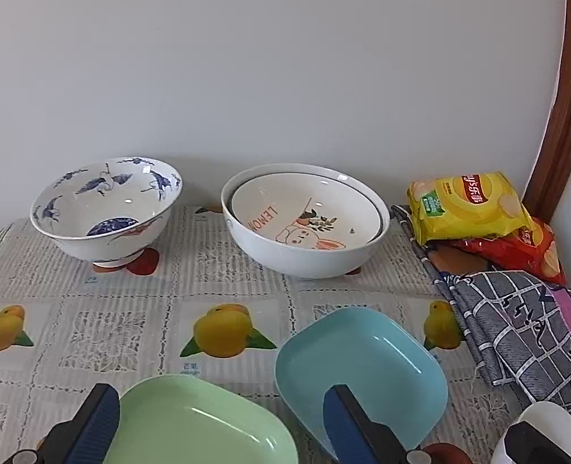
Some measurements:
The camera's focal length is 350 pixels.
Tell me how far into the scene the spot at pixel (164, 288) sits, measured from the camera. [cm] Just the number.
35.7
For the spot at pixel (18, 223) and the spot at pixel (164, 24), which is farther from the camera?
spot at pixel (18, 223)
At what distance from the camera does the spot at pixel (227, 63) appear in cm? Just the number.
40.9
Distance of the spot at pixel (120, 279) from the lens in cm? Just the number.
35.9
